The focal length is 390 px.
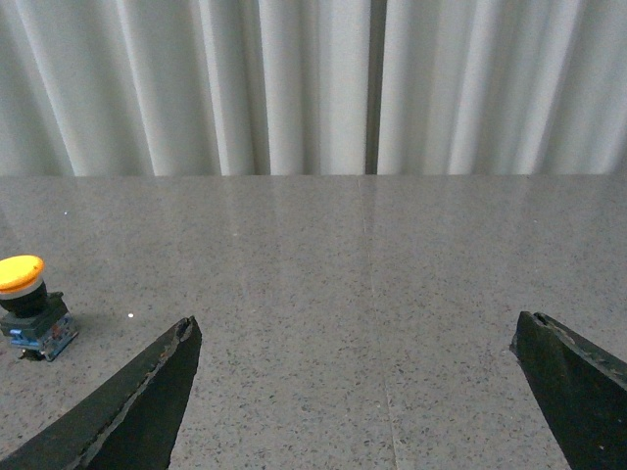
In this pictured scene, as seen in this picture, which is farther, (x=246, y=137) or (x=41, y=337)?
(x=246, y=137)

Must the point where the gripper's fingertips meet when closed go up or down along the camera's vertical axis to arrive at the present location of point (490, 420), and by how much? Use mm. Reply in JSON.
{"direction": "down", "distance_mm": 95}

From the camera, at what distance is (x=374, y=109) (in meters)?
0.611

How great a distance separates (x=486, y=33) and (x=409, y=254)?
1.167 ft

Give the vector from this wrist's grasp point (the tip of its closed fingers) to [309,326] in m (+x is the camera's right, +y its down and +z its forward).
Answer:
(-0.012, 0.051, 0.229)

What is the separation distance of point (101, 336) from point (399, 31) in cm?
52.1

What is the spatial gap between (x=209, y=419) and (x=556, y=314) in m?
0.299

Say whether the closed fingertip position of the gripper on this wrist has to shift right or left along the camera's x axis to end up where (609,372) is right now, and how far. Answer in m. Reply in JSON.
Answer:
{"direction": "right", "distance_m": 0.049}

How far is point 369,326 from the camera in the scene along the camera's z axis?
1.079 ft

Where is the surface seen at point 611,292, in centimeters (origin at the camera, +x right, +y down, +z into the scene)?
(28.1, 5.0, 36.5)

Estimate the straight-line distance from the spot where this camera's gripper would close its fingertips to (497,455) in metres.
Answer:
0.197

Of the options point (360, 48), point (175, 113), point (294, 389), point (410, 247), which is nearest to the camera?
point (294, 389)

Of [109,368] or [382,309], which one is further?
[382,309]

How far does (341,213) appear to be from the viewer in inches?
20.16

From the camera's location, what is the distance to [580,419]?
79 millimetres

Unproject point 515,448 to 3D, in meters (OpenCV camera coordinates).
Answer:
(0.123, 0.127, 0.234)

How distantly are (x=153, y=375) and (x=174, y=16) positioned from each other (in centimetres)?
63.0

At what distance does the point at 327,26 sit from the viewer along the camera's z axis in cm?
55.8

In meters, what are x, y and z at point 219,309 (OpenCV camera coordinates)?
(-0.084, 0.063, 0.348)

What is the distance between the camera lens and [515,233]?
1.521 feet

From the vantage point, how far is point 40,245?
0.450 m

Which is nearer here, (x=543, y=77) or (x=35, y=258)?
(x=35, y=258)

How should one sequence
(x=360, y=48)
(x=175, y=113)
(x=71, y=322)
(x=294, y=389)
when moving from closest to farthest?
(x=294, y=389)
(x=71, y=322)
(x=360, y=48)
(x=175, y=113)

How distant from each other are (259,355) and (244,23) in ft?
1.621

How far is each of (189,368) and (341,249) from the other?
0.349 m

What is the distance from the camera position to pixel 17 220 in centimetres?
50.5

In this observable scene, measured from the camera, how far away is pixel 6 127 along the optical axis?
62.7 centimetres
